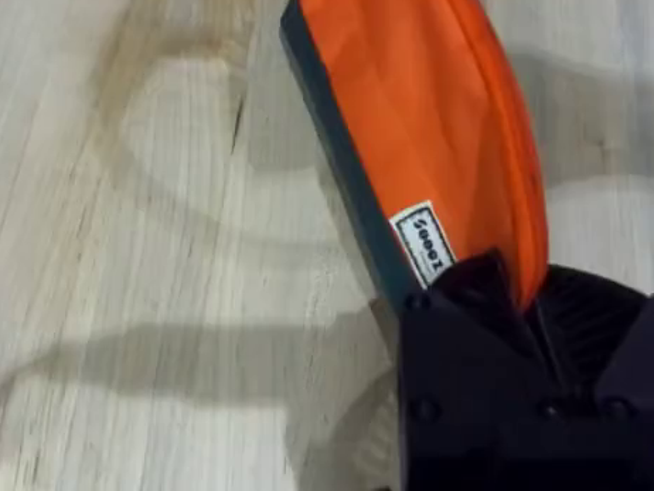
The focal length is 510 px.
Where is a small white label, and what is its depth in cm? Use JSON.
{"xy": [422, 244], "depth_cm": 20.7}
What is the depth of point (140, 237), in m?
0.242
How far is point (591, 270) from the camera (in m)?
0.289
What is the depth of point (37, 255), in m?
0.230
